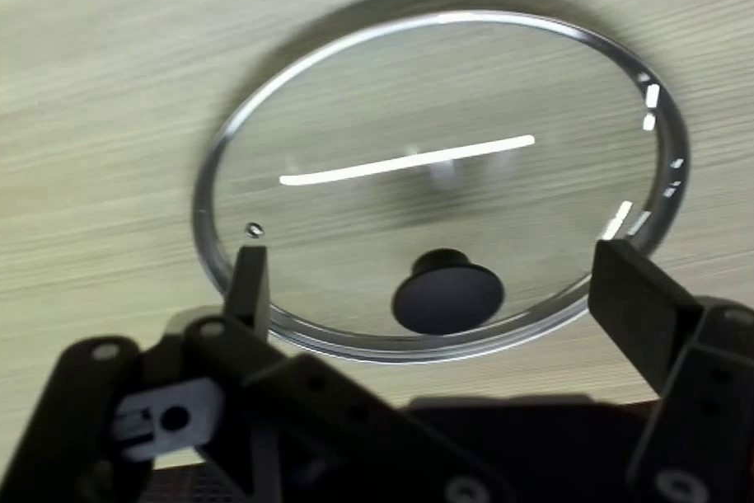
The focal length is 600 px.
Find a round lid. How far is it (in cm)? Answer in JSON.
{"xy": [463, 143], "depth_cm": 32.6}
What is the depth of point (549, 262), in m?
0.394
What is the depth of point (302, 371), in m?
0.096
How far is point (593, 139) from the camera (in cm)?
32.6
